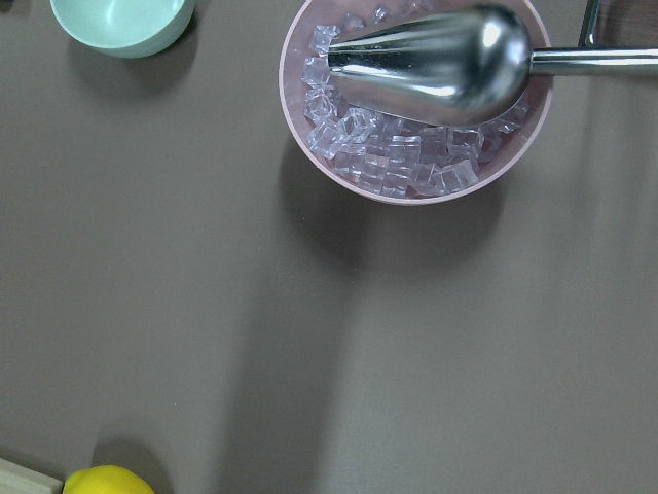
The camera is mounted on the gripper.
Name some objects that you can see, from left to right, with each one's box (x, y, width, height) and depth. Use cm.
- mint green bowl: [50, 0, 146, 58]; 46.7 cm
- pink bowl: [279, 0, 273, 206]; 37.1 cm
- clear ice cube: [301, 57, 29, 30]; 38.7 cm
- clear ice cube: [304, 87, 33, 36]; 38.6 cm
- clear ice cube: [307, 120, 37, 40]; 37.9 cm
- clear ice cube: [309, 25, 31, 31]; 38.2 cm
- metal ice scoop: [328, 4, 330, 122]; 32.6 cm
- clear ice cube: [334, 144, 32, 39]; 38.1 cm
- clear ice cube: [338, 107, 38, 36]; 37.9 cm
- clear ice cube: [340, 12, 25, 20]; 39.1 cm
- clear ice cube: [357, 154, 31, 39]; 38.0 cm
- clear ice cube: [365, 134, 24, 22]; 37.9 cm
- clear ice cube: [370, 4, 20, 20]; 39.6 cm
- clear ice cube: [387, 136, 34, 44]; 37.7 cm
- clear ice cube: [419, 127, 28, 37]; 37.2 cm
- clear ice cube: [447, 128, 37, 25]; 36.3 cm
- clear ice cube: [478, 128, 25, 35]; 36.7 cm
- clear ice cube: [487, 93, 42, 41]; 36.1 cm

